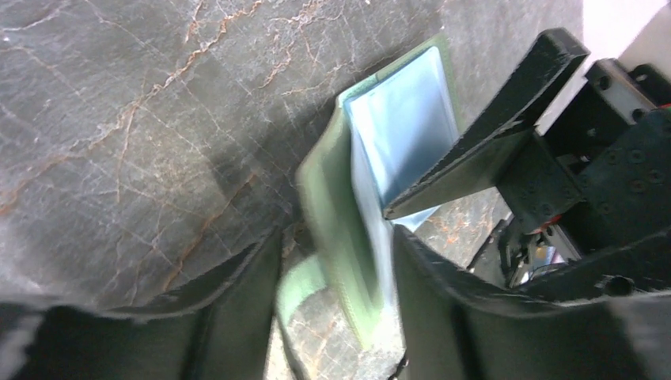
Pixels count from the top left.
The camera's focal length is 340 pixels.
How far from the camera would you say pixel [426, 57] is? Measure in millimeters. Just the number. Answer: 203
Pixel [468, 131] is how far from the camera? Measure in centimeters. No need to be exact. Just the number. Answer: 18
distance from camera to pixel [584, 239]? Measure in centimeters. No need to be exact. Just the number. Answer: 18
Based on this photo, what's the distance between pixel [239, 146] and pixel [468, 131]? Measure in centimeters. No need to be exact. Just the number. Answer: 11
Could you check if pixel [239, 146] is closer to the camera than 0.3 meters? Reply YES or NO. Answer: YES
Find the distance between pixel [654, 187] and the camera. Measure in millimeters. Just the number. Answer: 131
